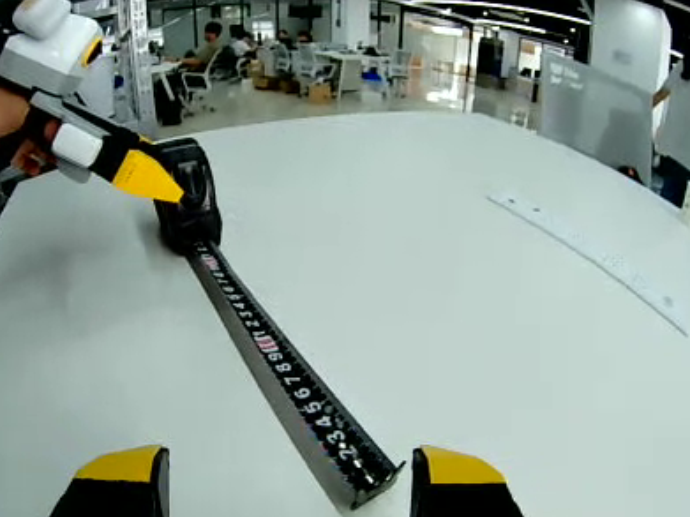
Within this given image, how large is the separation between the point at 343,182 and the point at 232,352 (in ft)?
0.886

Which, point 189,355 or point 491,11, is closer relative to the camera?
point 189,355

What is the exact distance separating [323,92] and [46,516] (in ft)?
16.017

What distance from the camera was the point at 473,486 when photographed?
0.080 meters

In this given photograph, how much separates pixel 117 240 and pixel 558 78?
114.0cm

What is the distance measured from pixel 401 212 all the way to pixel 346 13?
603.8cm

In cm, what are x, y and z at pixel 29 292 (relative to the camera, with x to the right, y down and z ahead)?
(-25.8, 2.7, 22.6)

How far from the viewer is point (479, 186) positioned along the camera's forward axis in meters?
0.465

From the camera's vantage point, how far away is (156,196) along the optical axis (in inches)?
9.26

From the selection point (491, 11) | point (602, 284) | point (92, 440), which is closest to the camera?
point (92, 440)

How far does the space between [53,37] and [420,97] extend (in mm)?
5280

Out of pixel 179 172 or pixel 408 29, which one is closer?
pixel 179 172

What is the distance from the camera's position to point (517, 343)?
23.4 cm

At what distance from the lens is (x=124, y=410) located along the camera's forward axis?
0.530ft

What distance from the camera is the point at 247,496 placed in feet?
0.448

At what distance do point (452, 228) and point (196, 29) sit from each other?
242.61 inches

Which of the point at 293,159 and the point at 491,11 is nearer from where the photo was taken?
the point at 293,159

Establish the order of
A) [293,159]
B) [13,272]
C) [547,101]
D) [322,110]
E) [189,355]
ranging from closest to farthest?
[189,355]
[13,272]
[293,159]
[547,101]
[322,110]

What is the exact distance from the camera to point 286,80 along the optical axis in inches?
189.20

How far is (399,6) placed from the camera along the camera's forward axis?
516.8 cm

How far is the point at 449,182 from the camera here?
18.21 inches

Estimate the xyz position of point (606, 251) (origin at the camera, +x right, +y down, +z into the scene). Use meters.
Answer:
(0.308, -0.010, 0.360)

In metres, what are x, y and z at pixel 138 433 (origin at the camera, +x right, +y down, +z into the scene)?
(-0.101, 0.089, 0.152)
